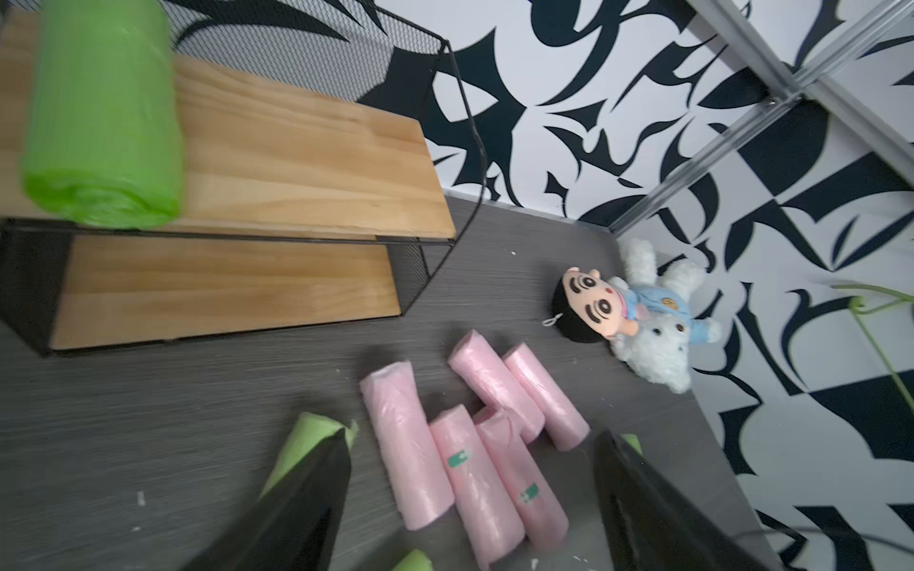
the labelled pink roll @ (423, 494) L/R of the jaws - left
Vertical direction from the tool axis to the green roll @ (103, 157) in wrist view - up
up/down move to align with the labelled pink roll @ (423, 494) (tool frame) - down: 21.6 cm
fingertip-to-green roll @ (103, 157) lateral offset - left: 16.7 cm
